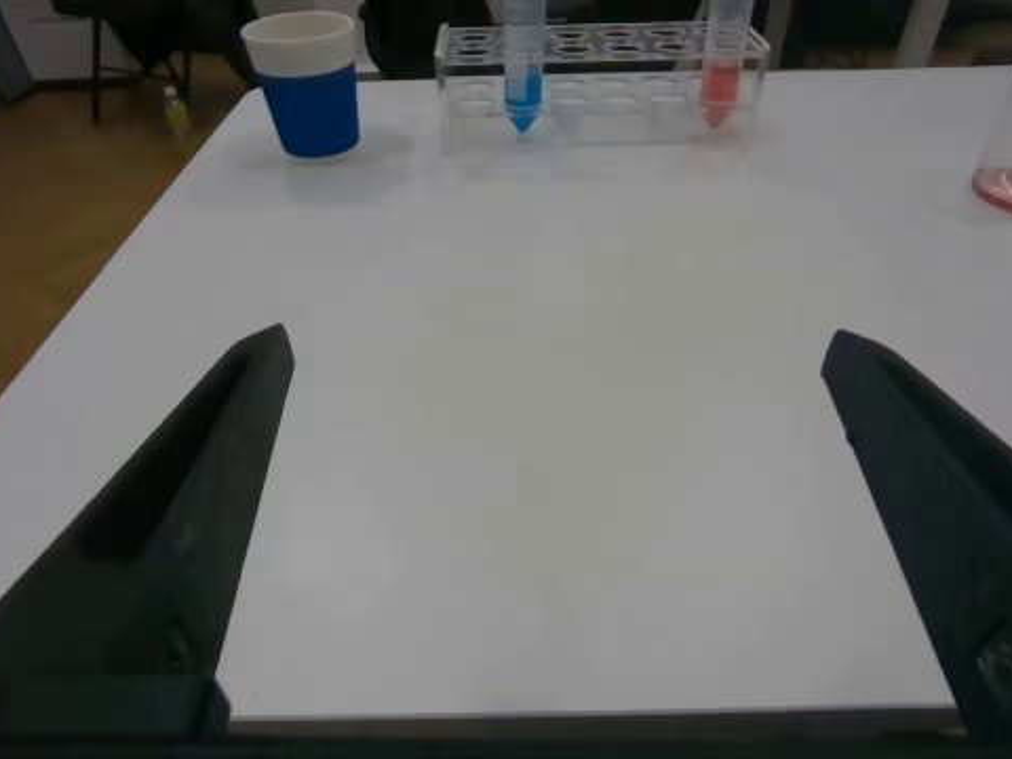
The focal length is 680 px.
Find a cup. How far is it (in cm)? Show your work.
Position in the image: (298, 43)
Edge pixels: (264, 89), (354, 79)
Span in pixels = sqrt((354 - 264)^2 + (89 - 79)^2) = 91 px
Physical span ≈ 6.2 cm
Depth = focal length * physical span / span in pixels = 680 * 6.2 / 91 = 46.3 cm
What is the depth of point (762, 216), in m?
0.439
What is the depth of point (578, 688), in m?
0.220
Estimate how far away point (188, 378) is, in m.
0.336
